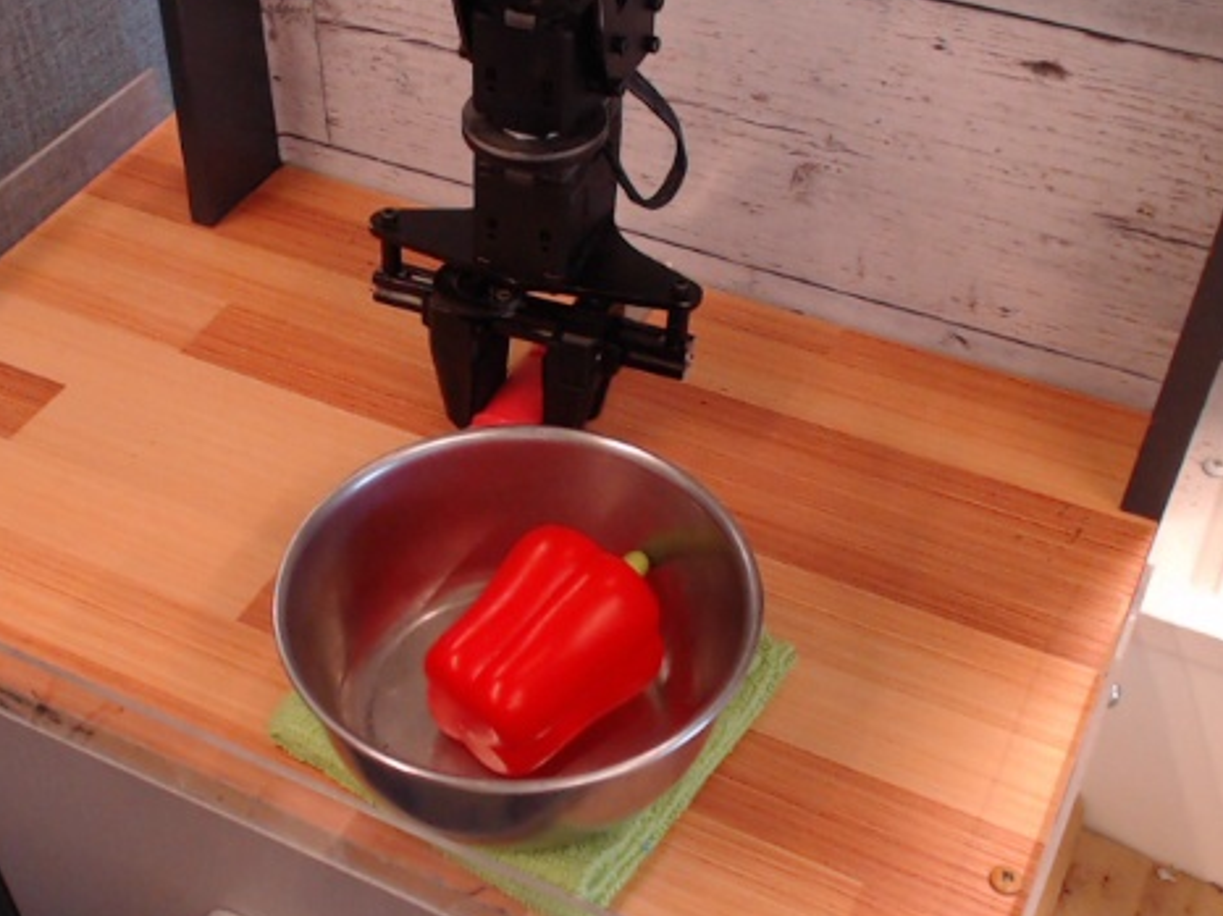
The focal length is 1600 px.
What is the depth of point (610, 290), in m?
0.455
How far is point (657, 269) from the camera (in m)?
0.463
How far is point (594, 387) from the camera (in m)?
0.472
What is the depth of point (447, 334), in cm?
48.1
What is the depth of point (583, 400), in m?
0.477
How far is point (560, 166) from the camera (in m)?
0.426
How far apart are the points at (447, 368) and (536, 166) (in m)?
0.086
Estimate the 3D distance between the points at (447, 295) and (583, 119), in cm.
7.3
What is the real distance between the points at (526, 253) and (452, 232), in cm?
3.2
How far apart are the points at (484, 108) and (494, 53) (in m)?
0.017
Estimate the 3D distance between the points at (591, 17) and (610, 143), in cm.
5.4
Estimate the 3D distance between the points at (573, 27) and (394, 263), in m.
0.109
